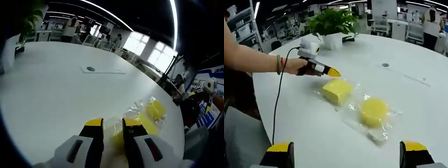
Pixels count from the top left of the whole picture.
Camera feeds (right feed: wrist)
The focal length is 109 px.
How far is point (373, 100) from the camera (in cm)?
30.9
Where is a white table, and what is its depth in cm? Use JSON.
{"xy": [428, 103], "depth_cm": 31.5}
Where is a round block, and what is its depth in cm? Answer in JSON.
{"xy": [373, 111], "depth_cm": 28.3}
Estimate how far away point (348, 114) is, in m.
0.334
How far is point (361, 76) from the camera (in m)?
0.470
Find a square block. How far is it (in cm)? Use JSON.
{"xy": [337, 89], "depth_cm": 36.3}
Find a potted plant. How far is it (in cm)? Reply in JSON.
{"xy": [331, 25], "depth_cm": 61.8}
